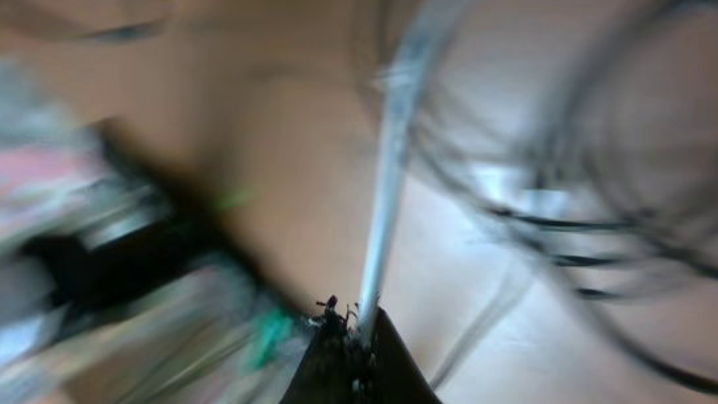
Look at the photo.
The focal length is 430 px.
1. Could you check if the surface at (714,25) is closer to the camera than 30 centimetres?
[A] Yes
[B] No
[A]
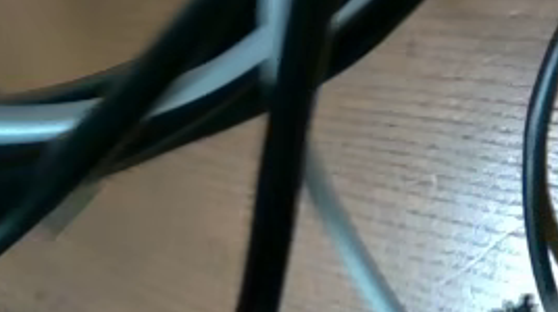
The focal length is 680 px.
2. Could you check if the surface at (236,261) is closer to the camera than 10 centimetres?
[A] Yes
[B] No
[B]
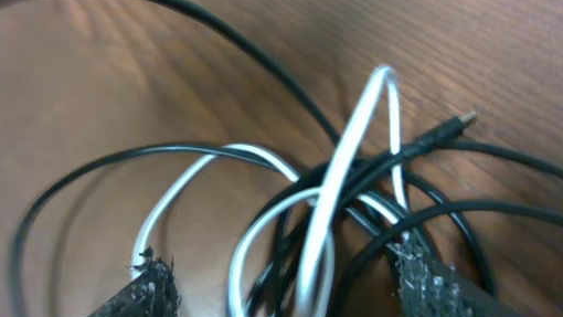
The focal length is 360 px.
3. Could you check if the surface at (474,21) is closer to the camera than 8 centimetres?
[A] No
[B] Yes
[A]
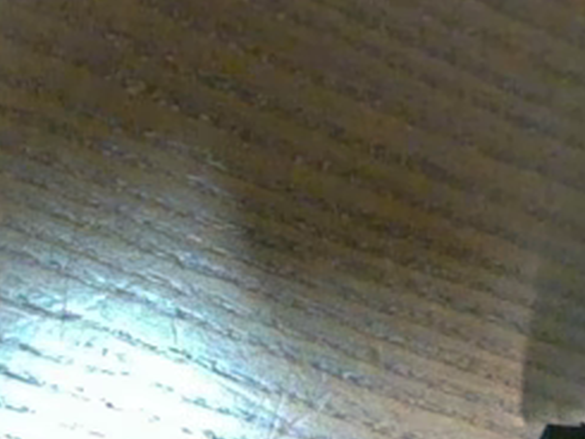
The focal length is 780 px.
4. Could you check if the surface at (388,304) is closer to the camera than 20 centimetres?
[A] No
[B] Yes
[B]
